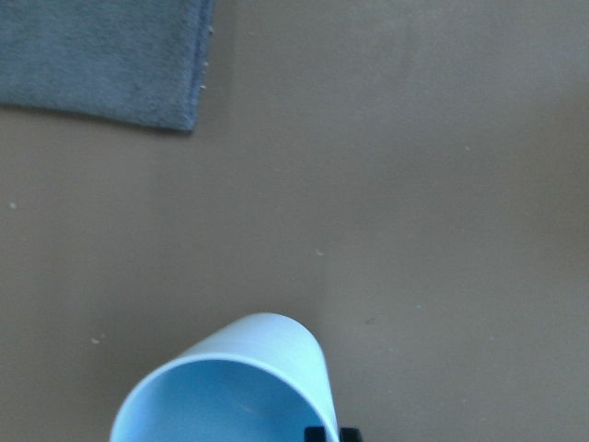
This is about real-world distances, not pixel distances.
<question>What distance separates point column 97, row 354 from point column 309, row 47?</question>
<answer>About 19.8 centimetres.</answer>
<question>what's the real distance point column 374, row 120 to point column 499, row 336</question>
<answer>About 12.9 centimetres.</answer>
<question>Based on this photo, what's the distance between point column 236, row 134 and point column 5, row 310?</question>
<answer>About 15.9 centimetres.</answer>
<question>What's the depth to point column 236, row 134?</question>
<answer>About 22.1 centimetres.</answer>
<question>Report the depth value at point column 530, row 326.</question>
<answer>About 22.0 centimetres.</answer>
